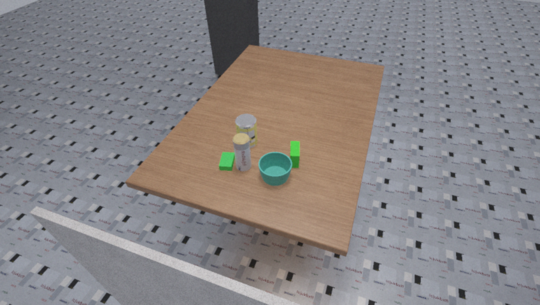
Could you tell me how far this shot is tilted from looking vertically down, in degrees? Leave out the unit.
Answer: 45
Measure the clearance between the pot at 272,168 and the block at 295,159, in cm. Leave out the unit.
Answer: 0.7
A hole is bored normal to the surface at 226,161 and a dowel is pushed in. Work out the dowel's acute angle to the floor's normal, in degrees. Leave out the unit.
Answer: 0
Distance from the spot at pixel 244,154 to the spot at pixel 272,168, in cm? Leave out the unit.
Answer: 12.0
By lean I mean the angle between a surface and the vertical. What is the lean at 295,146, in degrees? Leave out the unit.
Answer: 90
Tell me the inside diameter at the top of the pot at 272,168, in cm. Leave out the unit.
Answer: 10.1
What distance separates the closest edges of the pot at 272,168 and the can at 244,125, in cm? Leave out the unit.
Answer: 10.1
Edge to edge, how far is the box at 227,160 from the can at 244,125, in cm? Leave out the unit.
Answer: 4.8
